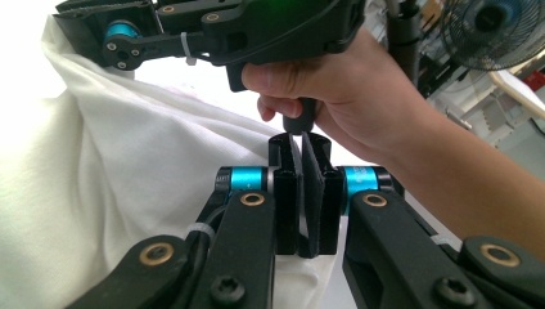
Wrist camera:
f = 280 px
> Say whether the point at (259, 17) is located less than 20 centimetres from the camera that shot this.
Yes.
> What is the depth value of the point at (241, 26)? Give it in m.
Around 0.117 metres.
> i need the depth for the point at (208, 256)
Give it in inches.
Around 2.2 inches.
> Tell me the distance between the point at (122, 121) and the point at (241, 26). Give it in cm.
Around 7.0 centimetres.
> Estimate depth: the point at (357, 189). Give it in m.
Around 0.086 metres.
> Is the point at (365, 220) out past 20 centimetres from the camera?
No.
